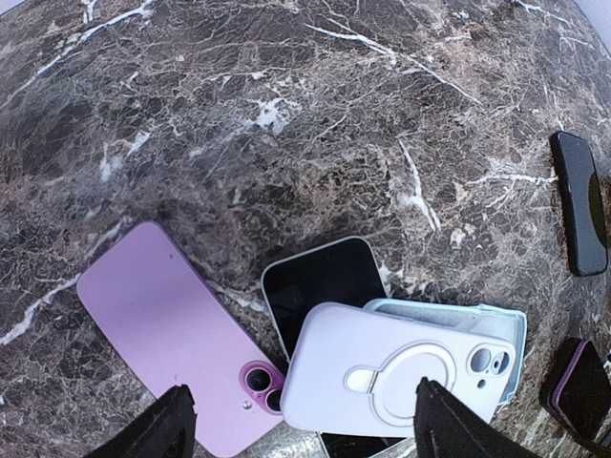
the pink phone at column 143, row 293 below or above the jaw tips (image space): Above
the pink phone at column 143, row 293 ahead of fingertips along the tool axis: 8.1 centimetres
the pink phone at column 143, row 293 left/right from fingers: Left by 9.3 centimetres
